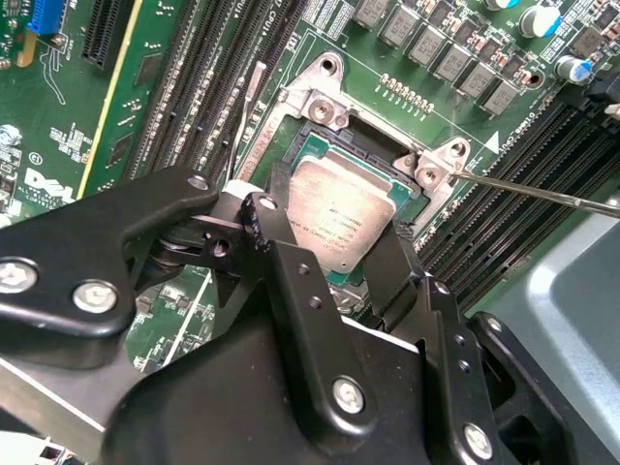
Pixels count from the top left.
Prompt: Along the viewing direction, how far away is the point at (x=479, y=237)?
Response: 15.9 centimeters

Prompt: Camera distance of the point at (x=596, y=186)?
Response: 14.6 centimeters

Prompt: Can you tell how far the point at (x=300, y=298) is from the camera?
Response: 7.8 centimeters

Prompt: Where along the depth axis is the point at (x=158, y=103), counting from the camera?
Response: 13.4 centimeters

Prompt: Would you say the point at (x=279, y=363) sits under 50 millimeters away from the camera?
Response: No

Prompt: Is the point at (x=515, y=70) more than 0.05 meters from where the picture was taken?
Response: Yes

